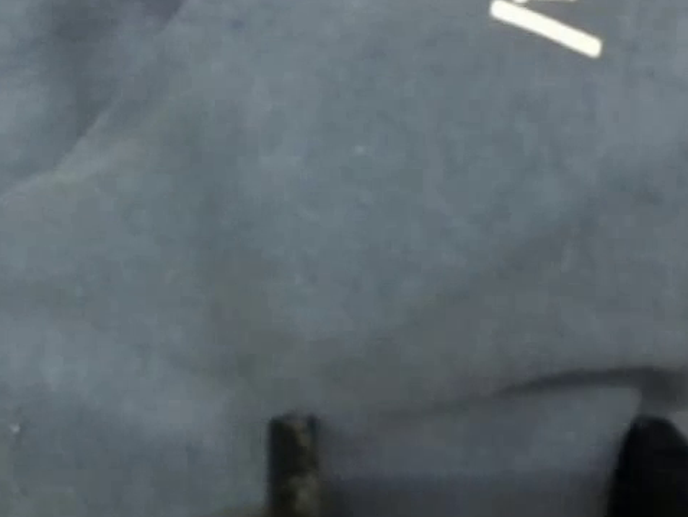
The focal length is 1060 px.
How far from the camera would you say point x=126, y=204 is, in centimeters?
15.7 centimeters
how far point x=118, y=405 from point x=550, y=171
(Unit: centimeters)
7.1 centimeters
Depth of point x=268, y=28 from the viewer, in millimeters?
151 millimeters
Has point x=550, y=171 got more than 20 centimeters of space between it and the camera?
No
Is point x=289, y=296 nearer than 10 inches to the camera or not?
Yes
